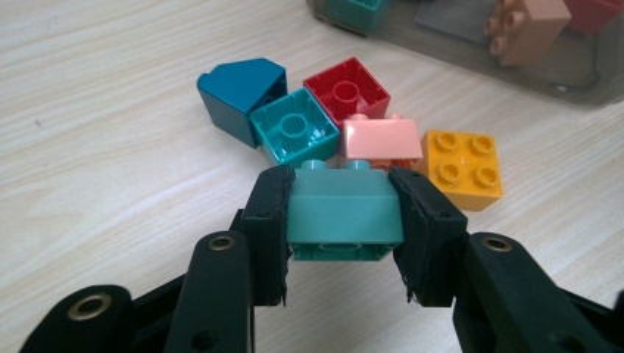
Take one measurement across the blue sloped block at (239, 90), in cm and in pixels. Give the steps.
Real size ~ 4.1 cm
Opposite edges: (219, 127), (257, 59)
Size in pixels = sqrt((257 - 219)**2 + (127 - 59)**2) = 78 px
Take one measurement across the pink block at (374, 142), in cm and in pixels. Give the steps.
Real size ~ 3.2 cm
Opposite edges: (344, 141), (420, 144)
Size in pixels = sqrt((420 - 344)**2 + (144 - 141)**2) = 76 px
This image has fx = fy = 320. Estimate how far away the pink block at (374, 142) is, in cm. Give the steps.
Distance = focal length * real size / size in pixels = 320 * 3.2 / 76 = 13.5 cm
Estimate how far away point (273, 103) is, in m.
0.151
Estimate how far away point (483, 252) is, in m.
0.064
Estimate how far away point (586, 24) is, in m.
0.191
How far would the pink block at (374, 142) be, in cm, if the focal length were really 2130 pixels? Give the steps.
Distance = focal length * real size / size in pixels = 2130 * 3.2 / 76 = 89.7 cm
